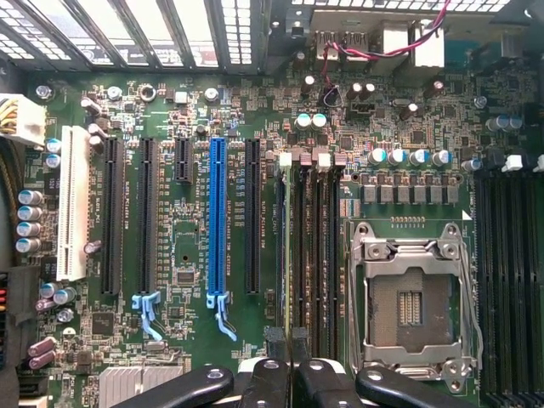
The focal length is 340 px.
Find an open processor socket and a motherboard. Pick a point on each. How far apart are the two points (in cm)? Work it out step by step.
Open processor socket: at (411, 297), depth ≈ 20.4 cm
Motherboard: at (187, 127), depth ≈ 20.5 cm
Gap in the image plane ≈ 17.3 cm
Depth gap = 20.5 - 20.4 = 0.1 cm
Straight-line distance = sqrt(gap in the image plane^2 + depth gap^2) = sqrt(17.3^2 + 0.1^2) = 17.3 cm
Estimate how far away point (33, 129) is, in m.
0.189
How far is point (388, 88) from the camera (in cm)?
21.3
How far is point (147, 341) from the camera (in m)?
0.197
